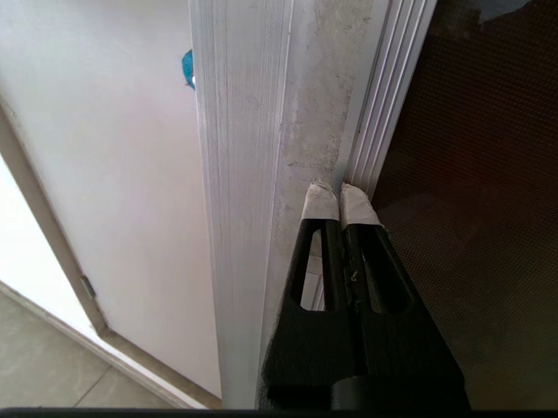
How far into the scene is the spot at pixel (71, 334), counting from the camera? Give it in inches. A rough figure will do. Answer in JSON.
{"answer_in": 53}

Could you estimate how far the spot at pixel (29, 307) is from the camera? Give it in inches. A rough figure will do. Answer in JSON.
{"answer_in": 56}

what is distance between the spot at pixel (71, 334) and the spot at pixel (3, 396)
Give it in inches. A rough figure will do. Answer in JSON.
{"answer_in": 10}

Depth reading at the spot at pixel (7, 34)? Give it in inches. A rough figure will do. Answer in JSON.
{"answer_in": 21}

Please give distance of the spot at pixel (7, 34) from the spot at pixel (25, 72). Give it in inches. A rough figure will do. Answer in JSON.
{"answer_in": 2}

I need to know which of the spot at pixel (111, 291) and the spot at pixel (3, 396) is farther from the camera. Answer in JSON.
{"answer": "spot at pixel (3, 396)"}

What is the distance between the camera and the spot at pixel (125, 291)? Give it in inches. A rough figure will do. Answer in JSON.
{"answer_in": 37}

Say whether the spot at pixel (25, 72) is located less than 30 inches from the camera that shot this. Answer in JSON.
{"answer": true}

